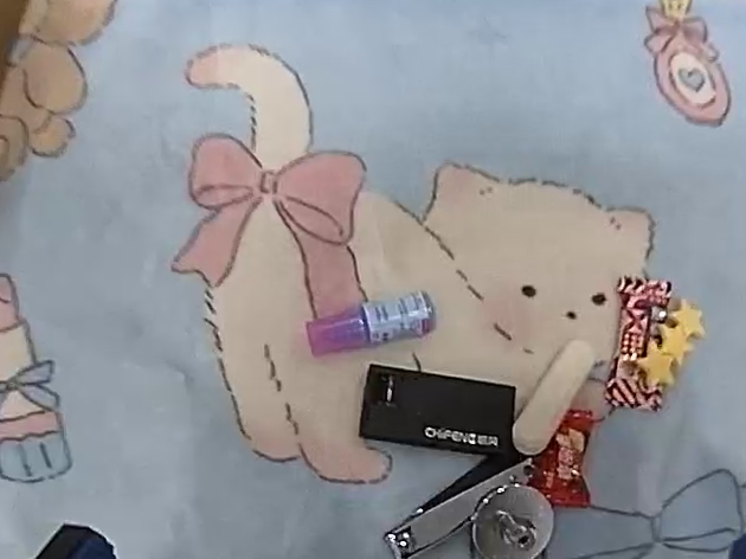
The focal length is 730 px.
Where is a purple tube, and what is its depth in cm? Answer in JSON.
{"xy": [371, 322], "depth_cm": 31.3}
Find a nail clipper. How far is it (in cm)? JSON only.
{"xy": [454, 508], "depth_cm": 31.1}
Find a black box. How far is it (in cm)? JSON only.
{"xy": [438, 422], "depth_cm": 31.4}
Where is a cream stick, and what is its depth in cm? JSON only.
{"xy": [553, 397], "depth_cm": 32.4}
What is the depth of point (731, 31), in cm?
41.8
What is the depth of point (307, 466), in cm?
30.8
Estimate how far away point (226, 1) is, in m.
0.360
